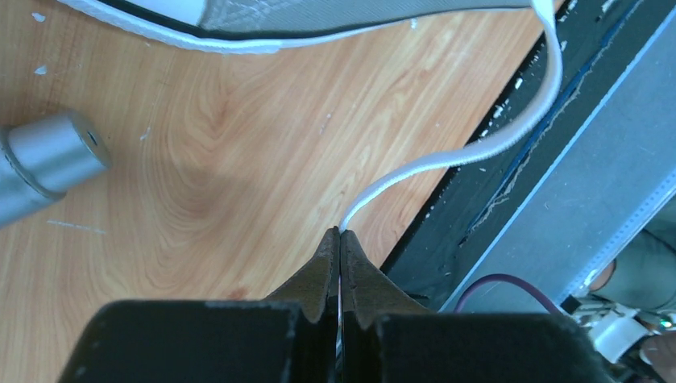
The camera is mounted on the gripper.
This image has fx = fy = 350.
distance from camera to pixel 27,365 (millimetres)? 190 millimetres
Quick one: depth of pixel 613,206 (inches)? 18.8 inches
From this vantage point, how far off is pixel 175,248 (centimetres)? 19.3 centimetres
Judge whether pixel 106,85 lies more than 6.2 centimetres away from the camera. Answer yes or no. Yes
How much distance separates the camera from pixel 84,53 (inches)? 5.1 inches
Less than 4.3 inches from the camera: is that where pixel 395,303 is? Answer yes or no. Yes
